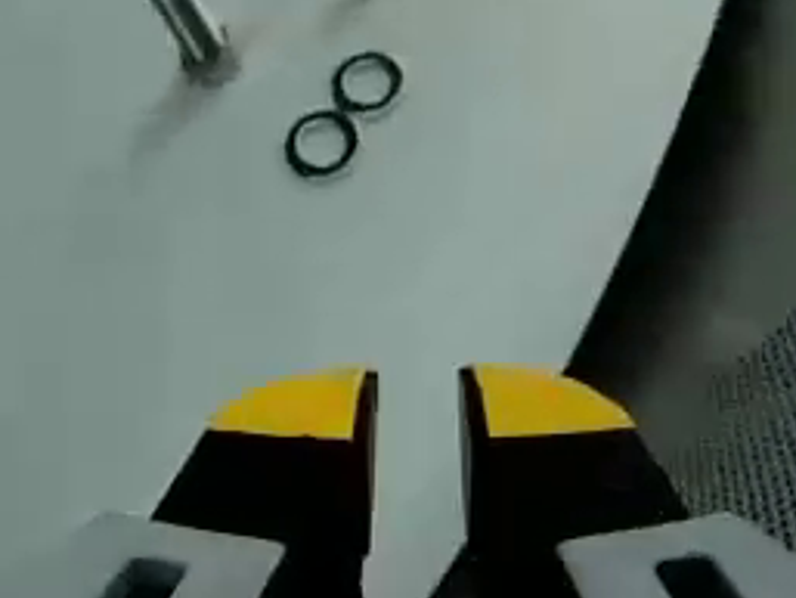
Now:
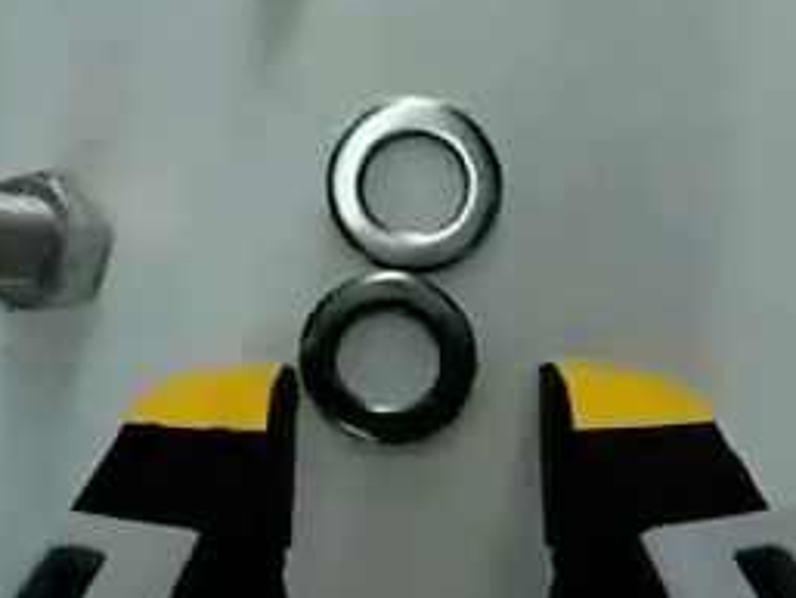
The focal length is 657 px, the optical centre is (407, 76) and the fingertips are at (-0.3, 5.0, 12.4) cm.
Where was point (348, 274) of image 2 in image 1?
[325, 104]
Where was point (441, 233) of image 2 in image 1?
[368, 99]
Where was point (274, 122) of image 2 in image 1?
[324, 45]
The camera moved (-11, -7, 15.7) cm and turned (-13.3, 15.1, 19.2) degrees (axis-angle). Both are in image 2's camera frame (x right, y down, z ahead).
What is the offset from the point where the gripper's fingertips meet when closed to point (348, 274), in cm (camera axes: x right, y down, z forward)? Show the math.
In image 1: (325, 104)
Lens distortion: small
Without the rotation = (325, 104) rotated by (13.3, -15.1, -19.2) degrees = (128, 7)
Disparity in y = 7 - 274 = -267 px
Pixels from centre = 7 - 76 = -69 px
Depth = (focal length * move down - pixels from centre * move ahead) / disparity = (657 * (-7) - (-69) * 15.7) / (-267) = (-4599 - (-1083.3)) / (-267) = -3515.7 / (-267) = 13.2 cm
Right of the camera = (x - centre x) * depth / focal length = (348 - 407) * 13.2 / 657 = -1.2 cm
Down from the camera = (y - centre y) * depth / focal length = (274 - 76) * 13.2 / 657 = 4.0 cm
From the fingertips = (right, down, depth) - fingertips = (-1.2, 4.0, 13.2) - (-0.3, 5.0, 12.4) = (-0.9, -1.0, 0.8) cm
Would closing now pinch that exact spot? maybe
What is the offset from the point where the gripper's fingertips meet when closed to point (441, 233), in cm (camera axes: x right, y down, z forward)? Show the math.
In image 1: (368, 99)
Lens distortion: small
Without the rotation = (368, 99) rotated by (13.3, -15.1, -19.2) degrees = (172, -13)
Disparity in x = 172 - 441 = -269 px
Pixels from centre = 172 - 407 = -235 px
Depth = (focal length * move right - pixels from centre * move ahead) / disparity = (657 * (-11) - (-235) * 15.7) / (-269) = (-7227 - (-3689.5)) / (-269) = -3537.5 / (-269) = 13.2 cm
Right of the camera = (x - centre x) * depth / focal length = (441 - 407) * 13.2 / 657 = 0.7 cm
Down from the camera = (y - centre y) * depth / focal length = (233 - 76) * 13.2 / 657 = 3.2 cm
From the fingertips = (right, down, depth) - fingertips = (0.7, 3.2, 13.2) - (-0.3, 5.0, 12.4) = (1.0, -1.8, 0.8) cm
Would closing now pinch that exact spot? no
